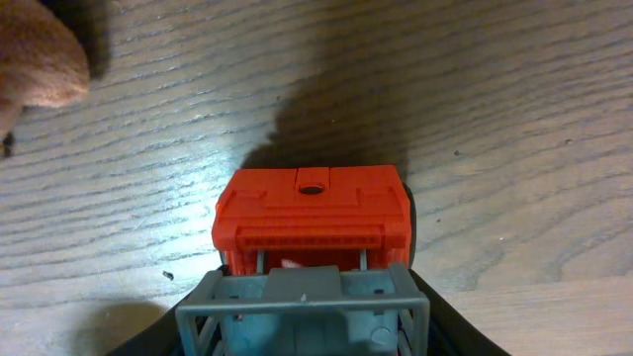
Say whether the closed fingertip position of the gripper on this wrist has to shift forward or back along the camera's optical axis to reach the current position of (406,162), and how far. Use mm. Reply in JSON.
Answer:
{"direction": "forward", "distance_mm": 24}

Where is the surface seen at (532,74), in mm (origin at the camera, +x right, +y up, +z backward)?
(73, 34, -106)

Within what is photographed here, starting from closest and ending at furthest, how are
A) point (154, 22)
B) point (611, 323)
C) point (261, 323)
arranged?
point (261, 323) < point (154, 22) < point (611, 323)

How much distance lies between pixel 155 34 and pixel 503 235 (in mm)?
150

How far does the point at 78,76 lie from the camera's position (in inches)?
3.88

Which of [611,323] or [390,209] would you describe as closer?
[390,209]

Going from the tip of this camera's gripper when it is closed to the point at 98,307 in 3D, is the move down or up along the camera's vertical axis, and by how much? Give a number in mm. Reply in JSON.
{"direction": "down", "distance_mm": 28}

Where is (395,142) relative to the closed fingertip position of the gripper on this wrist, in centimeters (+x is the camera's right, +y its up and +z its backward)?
(3.0, 4.7, -2.2)

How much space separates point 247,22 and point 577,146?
12.4 cm

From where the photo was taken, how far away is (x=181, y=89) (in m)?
0.111

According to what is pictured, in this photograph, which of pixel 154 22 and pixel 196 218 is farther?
pixel 196 218

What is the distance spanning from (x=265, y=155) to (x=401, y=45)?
6.0 centimetres

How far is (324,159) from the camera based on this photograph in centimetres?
12.0

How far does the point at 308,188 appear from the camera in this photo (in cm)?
9.7

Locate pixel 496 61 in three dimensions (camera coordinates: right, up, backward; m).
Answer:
(0.060, 0.038, -0.105)

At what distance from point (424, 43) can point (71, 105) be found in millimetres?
124

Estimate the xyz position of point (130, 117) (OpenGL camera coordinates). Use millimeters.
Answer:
(-66, 21, -115)

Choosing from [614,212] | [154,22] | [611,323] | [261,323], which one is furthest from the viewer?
[611,323]

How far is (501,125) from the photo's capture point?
0.113m

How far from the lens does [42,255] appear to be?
5.54 inches

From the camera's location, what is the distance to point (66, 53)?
0.093 meters

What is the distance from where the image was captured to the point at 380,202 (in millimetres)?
88

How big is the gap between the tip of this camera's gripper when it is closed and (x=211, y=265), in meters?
0.064

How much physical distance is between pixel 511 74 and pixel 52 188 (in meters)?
0.176

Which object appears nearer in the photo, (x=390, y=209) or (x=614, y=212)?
(x=390, y=209)

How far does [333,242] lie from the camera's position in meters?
0.080
